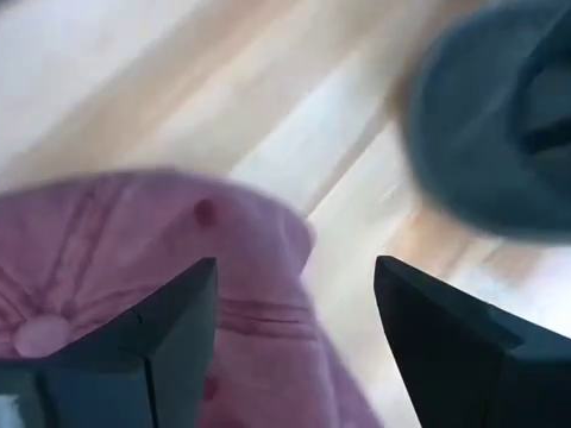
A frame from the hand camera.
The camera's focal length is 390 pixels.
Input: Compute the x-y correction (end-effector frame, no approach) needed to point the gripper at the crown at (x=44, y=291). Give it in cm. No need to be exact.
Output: left by 11cm, down by 4cm
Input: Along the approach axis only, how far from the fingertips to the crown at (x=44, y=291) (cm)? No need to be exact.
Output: 5cm
